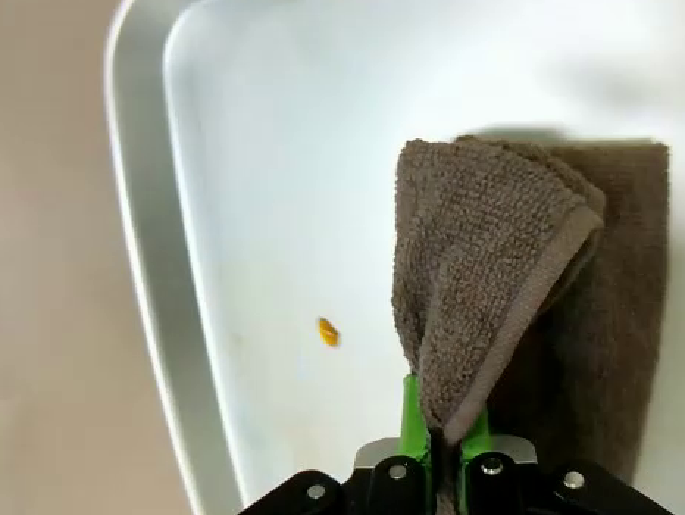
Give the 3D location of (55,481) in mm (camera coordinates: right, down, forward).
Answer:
(-246, 193, 388)

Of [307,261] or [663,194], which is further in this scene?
[307,261]

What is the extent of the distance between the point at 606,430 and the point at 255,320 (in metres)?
0.16

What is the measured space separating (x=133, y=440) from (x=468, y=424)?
0.27 m

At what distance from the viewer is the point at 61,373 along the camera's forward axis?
1.101 ft

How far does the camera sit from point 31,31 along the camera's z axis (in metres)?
0.28

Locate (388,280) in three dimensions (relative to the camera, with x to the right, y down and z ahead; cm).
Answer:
(1.8, 0.9, 21.0)

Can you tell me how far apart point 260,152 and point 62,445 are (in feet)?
0.98

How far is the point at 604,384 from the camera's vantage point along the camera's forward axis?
157 mm

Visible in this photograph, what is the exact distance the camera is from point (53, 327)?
32.7 centimetres

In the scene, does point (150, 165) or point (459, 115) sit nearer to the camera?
point (459, 115)

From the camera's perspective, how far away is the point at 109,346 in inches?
11.80

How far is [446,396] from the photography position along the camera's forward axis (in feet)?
0.38

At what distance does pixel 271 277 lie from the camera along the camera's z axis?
23.5 cm

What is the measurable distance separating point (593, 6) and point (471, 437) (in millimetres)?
142

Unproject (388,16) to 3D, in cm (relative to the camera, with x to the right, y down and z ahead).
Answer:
(1.8, -9.0, 18.7)

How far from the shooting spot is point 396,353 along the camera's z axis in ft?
0.71

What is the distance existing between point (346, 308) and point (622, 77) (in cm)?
13.9

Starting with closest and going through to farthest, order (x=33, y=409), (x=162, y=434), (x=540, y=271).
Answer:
1. (x=540, y=271)
2. (x=162, y=434)
3. (x=33, y=409)

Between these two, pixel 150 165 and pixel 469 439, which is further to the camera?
pixel 150 165

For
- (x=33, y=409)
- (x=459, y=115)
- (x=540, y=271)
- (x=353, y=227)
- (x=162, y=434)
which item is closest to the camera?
(x=540, y=271)

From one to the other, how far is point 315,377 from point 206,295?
0.218ft

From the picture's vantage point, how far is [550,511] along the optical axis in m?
0.09
